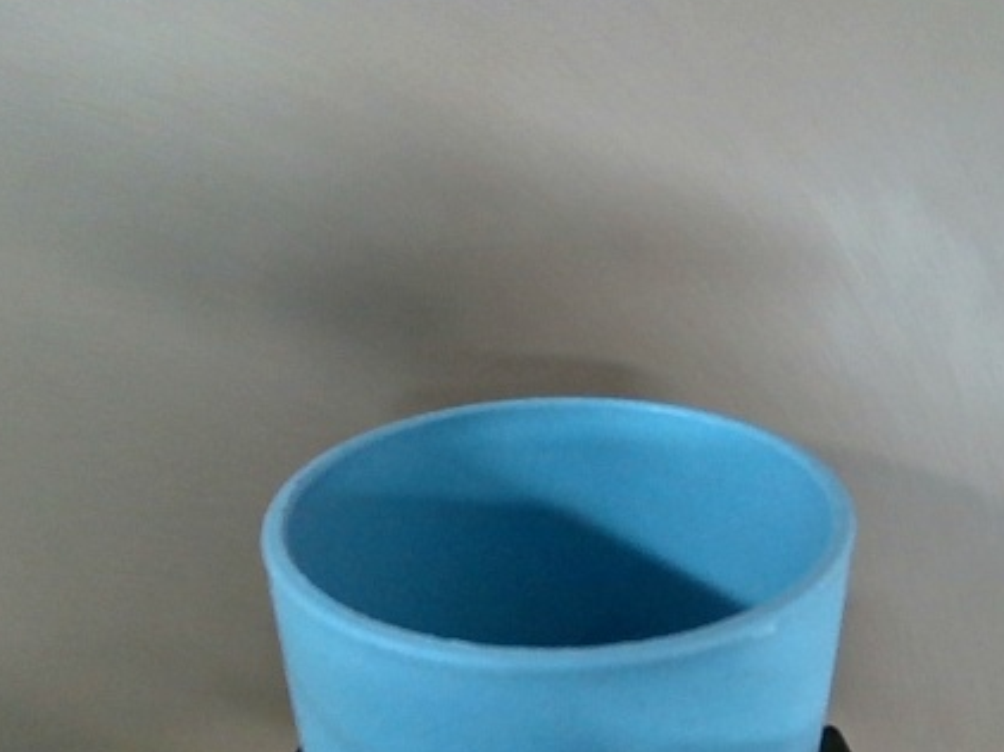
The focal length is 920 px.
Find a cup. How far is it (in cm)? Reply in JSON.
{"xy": [560, 610], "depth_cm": 17.3}
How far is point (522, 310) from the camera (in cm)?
19.7
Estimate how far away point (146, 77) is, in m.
0.20
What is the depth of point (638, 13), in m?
0.19
